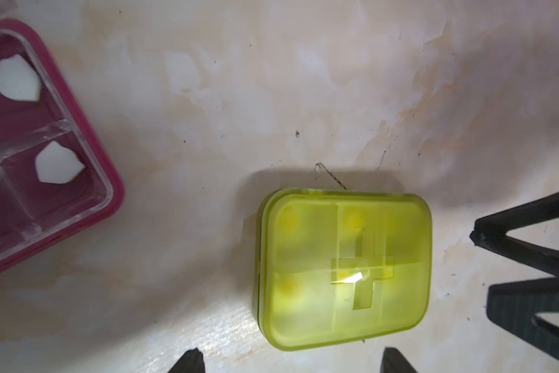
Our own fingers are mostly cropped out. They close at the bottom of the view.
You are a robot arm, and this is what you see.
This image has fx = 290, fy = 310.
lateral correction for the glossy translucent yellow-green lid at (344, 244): Right.
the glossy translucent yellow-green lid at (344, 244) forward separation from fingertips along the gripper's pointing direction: 5 cm.
